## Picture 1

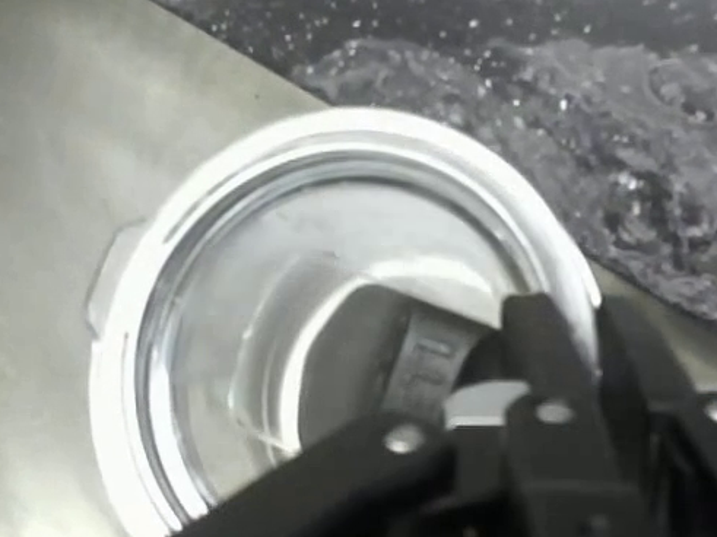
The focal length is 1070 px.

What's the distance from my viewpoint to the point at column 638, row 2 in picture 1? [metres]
0.203 metres
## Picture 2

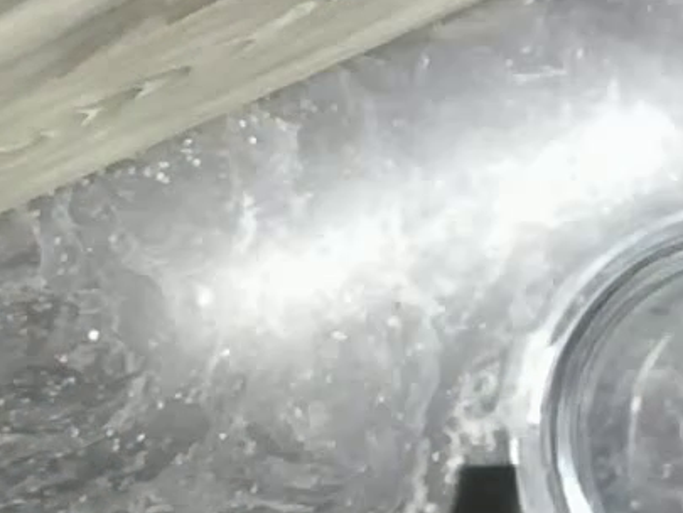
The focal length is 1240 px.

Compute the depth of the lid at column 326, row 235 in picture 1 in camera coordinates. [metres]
0.193 metres
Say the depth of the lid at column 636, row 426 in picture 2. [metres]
0.256 metres
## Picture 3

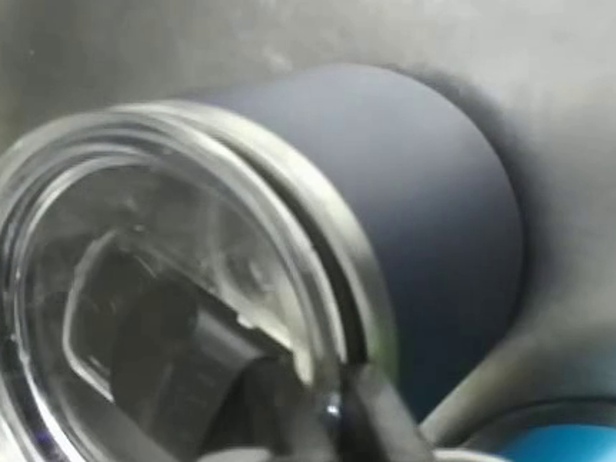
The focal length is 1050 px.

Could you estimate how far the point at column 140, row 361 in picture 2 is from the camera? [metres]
0.350 metres
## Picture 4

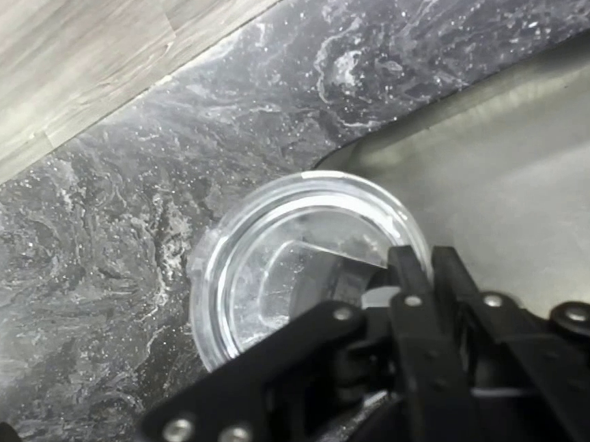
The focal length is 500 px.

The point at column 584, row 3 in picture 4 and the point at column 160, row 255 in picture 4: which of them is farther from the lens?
the point at column 160, row 255 in picture 4
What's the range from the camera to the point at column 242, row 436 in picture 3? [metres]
0.166 metres
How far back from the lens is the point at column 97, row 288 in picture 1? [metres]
0.409 metres
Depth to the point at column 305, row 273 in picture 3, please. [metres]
0.164 metres
